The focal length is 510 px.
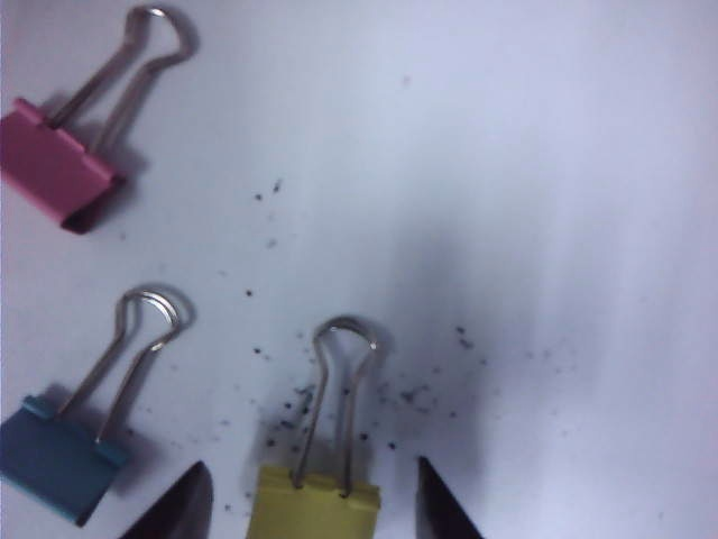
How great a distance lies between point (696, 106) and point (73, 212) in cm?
13.3

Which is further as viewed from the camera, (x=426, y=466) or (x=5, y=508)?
(x=5, y=508)

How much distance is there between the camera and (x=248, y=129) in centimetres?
11.1

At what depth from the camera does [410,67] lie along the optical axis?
11.1cm

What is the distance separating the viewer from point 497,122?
4.38 inches

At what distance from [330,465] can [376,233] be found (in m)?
0.053

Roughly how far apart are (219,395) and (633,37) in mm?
119

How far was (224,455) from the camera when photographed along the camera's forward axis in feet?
0.375

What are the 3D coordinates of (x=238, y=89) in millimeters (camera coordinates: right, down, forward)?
(-28, -39, 111)

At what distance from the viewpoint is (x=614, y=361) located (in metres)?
0.114

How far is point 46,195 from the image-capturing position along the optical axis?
0.102m

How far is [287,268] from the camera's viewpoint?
113mm

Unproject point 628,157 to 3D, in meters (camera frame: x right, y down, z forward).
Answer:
(0.057, -0.024, 0.112)

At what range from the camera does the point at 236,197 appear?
0.112 meters

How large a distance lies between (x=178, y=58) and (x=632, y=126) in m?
0.099

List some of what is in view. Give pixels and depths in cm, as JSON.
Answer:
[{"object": "yellow clip", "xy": [316, 499], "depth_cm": 10.5}]
